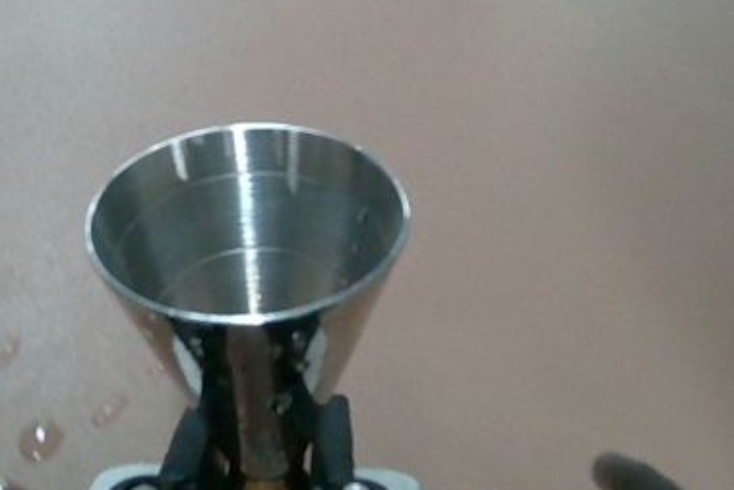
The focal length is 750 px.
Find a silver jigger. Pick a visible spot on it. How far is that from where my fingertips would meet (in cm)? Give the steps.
Where the fingertips would meet: at (267, 464), depth ≈ 16.4 cm
Silver jigger: at (244, 241), depth ≈ 13.8 cm
Forward = object depth − fingertip depth = 13.8 − 16.4 = -2.6 cm
Right of the fingertips ≈ -0.2 cm
Down from the fingertips ≈ -5.1 cm
Straight-line distance = √(forward² + right² + down²) = √((-2.6)² + (-0.2)² + (-5.1)²) = 5.7 cm
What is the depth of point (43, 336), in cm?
22.9
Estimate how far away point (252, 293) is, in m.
0.14
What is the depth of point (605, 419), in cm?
24.3
